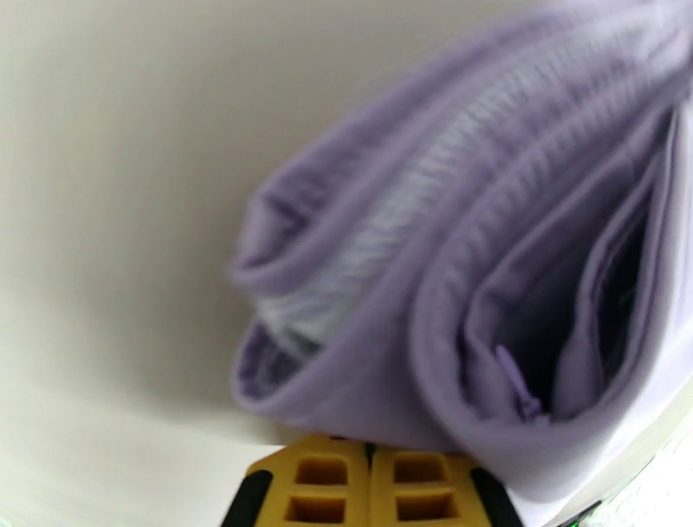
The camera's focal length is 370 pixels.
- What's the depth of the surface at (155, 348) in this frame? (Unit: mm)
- 64 mm
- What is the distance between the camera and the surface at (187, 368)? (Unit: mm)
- 68 mm
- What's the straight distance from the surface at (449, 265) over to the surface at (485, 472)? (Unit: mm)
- 42 mm
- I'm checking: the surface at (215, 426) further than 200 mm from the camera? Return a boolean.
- false
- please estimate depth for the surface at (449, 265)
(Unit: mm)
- 60 mm
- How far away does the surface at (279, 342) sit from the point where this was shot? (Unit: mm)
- 66 mm
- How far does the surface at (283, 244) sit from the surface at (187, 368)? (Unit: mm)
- 36 mm
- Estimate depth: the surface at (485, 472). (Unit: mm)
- 58 mm
